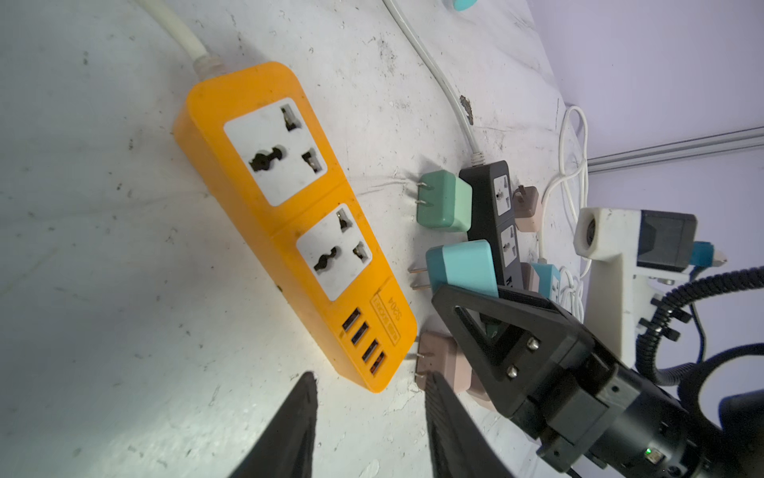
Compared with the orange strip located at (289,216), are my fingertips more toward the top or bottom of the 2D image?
Bottom

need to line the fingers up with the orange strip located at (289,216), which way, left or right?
Left

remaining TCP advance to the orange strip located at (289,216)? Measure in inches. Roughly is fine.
2 inches

